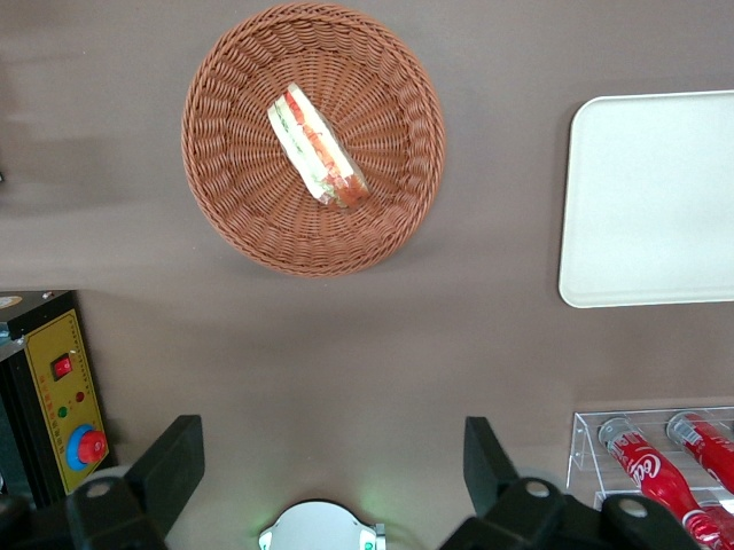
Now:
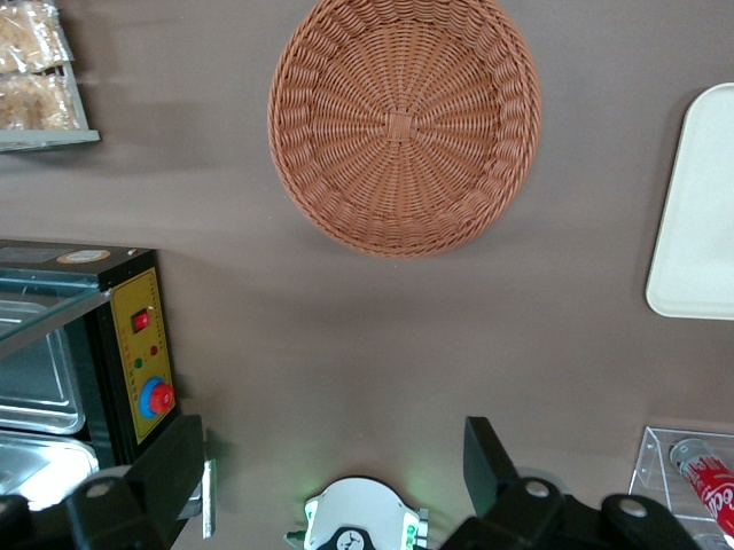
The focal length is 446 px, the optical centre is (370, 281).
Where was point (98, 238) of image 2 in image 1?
[10, 284]
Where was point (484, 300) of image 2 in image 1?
[414, 310]
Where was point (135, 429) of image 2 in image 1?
[64, 483]
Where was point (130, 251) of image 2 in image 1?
[45, 294]
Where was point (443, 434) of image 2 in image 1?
[389, 446]
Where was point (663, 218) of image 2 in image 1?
[565, 218]
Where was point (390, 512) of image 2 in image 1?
[346, 532]
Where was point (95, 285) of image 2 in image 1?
[5, 334]
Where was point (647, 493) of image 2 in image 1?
[583, 475]
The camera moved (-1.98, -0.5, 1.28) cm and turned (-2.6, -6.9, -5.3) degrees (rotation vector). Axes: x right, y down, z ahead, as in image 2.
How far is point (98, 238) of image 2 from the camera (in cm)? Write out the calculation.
Match in image 1: (10, 284)
Lens distortion: small
Corrected for the turn = (10, 284) rotated by (2.6, 6.9, 5.3) degrees = (92, 236)
Shift in x = 92 - 98 = -6 px, too small to triangulate
Estimated depth ~ 63.7 cm
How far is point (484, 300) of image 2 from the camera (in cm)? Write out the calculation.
Match in image 1: (414, 310)
Lens distortion: small
Corrected for the turn = (414, 310) rotated by (2.6, 6.9, 5.3) degrees = (467, 297)
Shift in x = 467 - 484 = -17 px
Pixels from centre = 467 - 370 = 97 px
Depth = (focal length * move right - pixels from centre * move ahead) / shift = (446 * (-1.98) - 97 * 1.28) / (-17) = (-883.08 - 124.16) / (-17) = -1007.24 / (-17) = 59.2 cm
